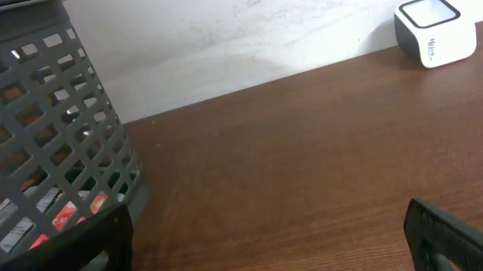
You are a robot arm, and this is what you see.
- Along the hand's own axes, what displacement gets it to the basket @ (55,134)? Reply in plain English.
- The fingertips will meet the basket @ (55,134) after a gripper-frame move of 0.215 meters left, 0.064 meters down and 0.169 meters forward.
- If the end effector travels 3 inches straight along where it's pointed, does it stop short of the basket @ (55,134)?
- yes
